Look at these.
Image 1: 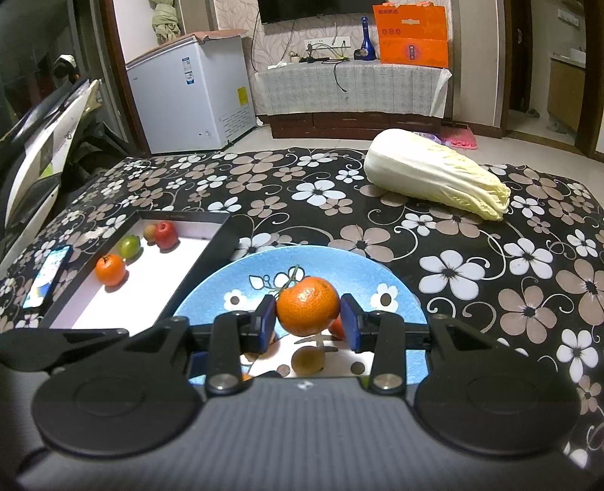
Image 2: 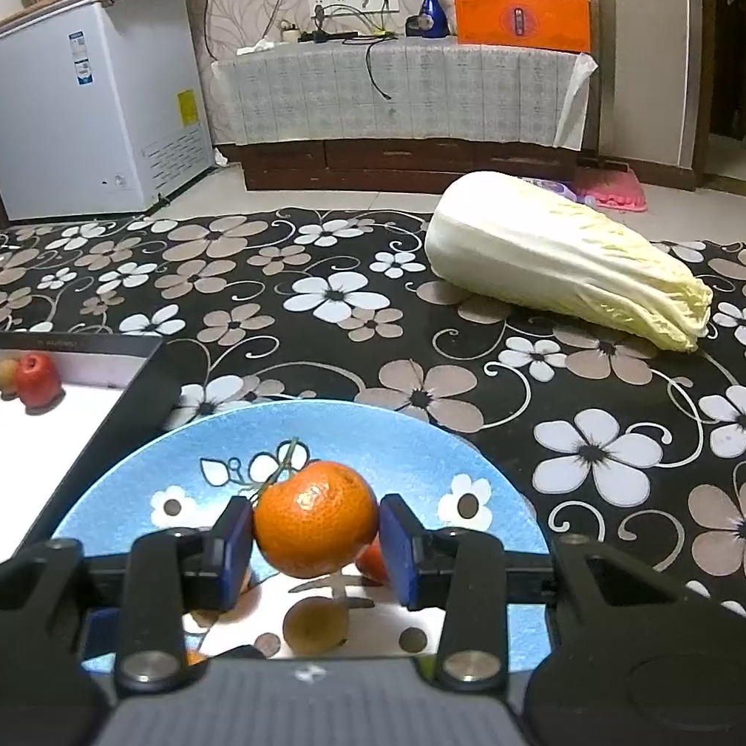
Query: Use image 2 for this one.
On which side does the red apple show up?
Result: left
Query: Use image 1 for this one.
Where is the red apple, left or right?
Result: left
